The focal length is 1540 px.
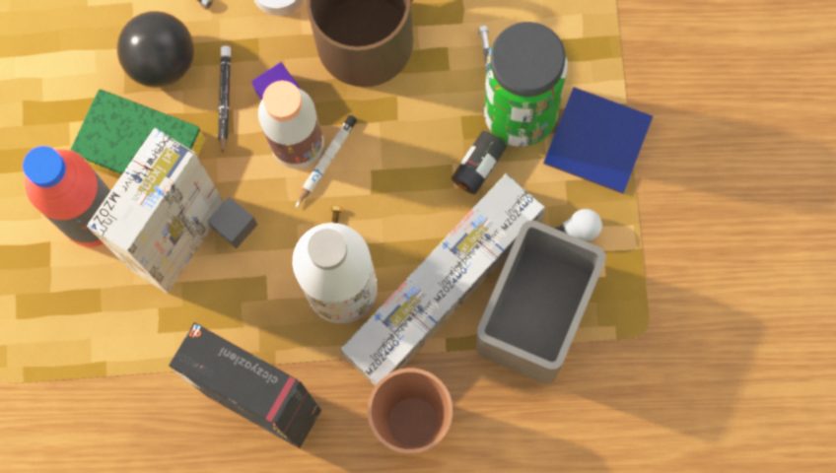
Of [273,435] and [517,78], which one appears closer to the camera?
[517,78]

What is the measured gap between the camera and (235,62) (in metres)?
1.37

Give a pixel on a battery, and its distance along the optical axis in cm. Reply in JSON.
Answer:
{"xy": [478, 162], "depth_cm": 131.5}

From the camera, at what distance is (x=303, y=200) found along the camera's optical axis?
133.8cm

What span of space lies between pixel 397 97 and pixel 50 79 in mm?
310

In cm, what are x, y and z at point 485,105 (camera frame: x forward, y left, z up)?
(131.4, -5.8, 11.2)

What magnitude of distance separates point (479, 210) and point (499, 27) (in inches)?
7.19

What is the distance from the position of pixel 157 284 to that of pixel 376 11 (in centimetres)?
31.2

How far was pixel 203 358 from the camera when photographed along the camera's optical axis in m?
1.13

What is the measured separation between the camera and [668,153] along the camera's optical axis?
1.34 metres

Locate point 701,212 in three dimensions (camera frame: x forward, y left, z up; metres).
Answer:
(1.327, -0.244, 0.021)

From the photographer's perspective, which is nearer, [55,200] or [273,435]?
[55,200]

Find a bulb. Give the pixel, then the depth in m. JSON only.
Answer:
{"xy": [583, 225], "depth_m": 1.299}

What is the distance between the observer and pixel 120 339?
131.4 centimetres

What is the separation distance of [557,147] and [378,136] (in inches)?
6.18

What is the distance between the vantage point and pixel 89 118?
52.14 inches

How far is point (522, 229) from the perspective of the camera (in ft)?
4.07

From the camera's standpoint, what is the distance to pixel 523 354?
3.994 feet
